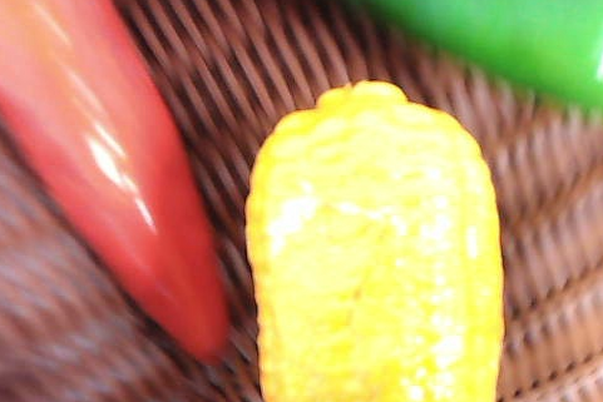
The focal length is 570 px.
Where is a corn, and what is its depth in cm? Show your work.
Position in the image: (374, 348)
Endpoints: (257, 337), (502, 332)
Apparent span = sqrt((502 - 257)^2 + (337 - 332)^2) = 245 px
True span: about 4.2 cm
Distance from the camera = focal length * true span / apparent span = 570 * 4.2 / 245 = 9.8 cm
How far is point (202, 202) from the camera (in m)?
0.15
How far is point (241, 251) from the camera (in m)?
0.15
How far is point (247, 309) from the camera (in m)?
0.15
